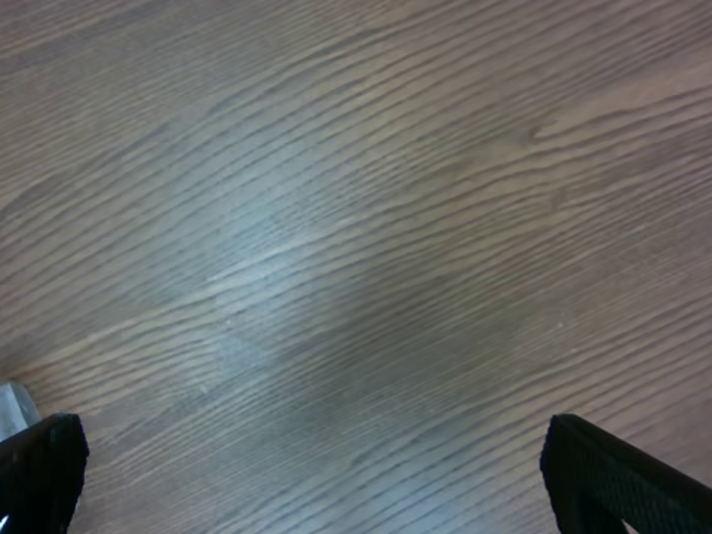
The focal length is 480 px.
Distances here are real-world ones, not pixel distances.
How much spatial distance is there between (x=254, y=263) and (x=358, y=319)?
0.087 m

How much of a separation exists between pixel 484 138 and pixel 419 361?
172mm

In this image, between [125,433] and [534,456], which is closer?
[125,433]

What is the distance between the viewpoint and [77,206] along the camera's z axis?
33.8cm

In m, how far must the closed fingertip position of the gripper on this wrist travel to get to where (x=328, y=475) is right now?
0.291

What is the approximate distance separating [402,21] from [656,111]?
20.0cm

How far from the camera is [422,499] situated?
1.198ft

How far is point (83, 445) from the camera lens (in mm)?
91

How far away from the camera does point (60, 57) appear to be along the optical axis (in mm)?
335

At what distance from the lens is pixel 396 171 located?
14.19 inches

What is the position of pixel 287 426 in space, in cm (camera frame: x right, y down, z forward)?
(-5.2, 11.9, 35.5)

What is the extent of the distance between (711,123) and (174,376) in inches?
17.35

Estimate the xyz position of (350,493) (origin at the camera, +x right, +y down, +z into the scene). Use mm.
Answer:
(-5, 169, 360)

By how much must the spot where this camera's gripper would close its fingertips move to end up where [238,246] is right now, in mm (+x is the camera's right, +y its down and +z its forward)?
(-78, -49, 256)

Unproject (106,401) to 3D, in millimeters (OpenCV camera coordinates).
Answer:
(-187, 101, 342)

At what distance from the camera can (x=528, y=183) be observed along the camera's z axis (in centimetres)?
37.0

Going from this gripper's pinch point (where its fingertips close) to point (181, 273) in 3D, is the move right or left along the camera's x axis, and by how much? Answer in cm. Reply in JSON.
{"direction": "left", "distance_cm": 12.0}

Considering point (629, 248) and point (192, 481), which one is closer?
point (192, 481)

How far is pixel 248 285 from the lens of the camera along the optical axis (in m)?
0.351

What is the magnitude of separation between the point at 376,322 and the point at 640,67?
27.3 cm

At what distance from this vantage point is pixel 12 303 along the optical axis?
33.5cm

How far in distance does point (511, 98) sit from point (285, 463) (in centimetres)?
31.9

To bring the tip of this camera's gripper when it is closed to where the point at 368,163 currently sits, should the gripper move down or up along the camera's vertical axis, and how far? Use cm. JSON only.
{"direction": "up", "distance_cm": 11.1}

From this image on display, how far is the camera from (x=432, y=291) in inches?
14.34
